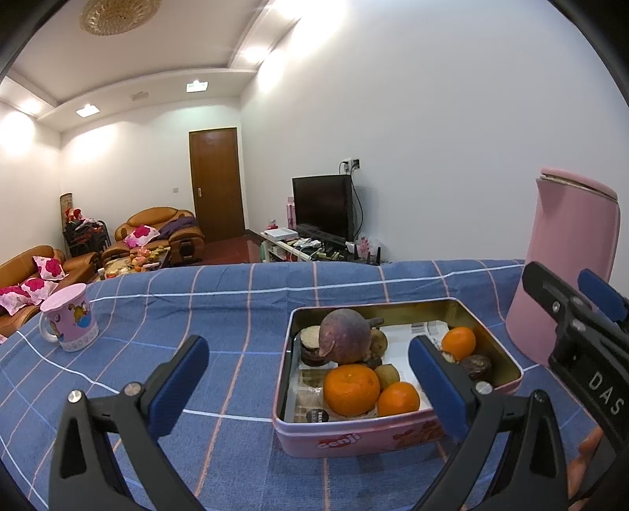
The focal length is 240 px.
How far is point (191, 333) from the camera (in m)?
0.290
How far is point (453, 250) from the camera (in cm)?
104.0
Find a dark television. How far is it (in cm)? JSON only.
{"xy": [324, 199], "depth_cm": 170.0}
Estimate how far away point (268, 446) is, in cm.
14.8
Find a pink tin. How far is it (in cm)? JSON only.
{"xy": [372, 435], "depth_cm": 12.6}
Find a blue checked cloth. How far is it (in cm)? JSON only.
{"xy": [223, 447], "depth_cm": 14.4}
